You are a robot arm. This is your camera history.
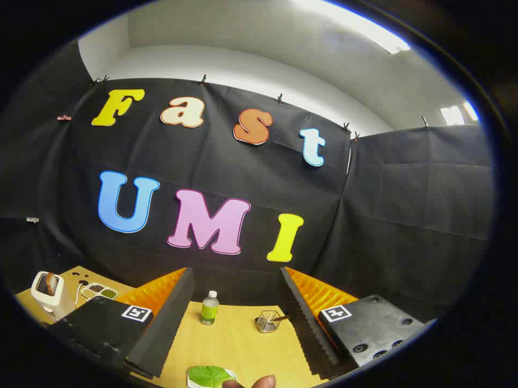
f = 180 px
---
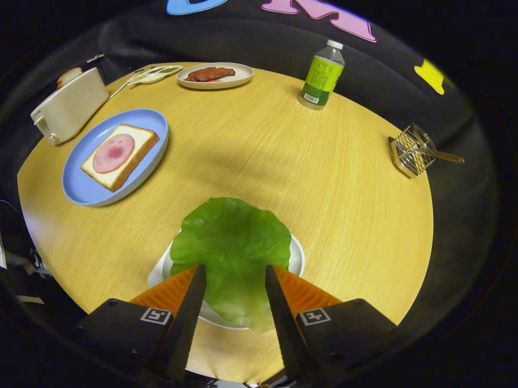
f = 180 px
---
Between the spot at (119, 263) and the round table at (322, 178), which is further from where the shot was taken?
round table at (322, 178)
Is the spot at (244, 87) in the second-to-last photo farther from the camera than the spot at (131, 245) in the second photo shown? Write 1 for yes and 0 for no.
1
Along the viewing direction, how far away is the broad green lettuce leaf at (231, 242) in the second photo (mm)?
153
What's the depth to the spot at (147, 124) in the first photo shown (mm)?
757
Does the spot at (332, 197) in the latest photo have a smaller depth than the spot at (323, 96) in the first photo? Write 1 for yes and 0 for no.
1
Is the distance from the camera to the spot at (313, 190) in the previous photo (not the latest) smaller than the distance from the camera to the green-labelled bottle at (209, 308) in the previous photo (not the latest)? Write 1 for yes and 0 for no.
0
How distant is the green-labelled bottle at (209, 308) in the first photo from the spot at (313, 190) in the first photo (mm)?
870
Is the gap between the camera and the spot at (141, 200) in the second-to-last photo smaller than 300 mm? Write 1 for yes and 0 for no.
0
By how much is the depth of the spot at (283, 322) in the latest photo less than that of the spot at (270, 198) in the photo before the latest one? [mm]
836
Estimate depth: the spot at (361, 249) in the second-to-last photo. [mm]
832
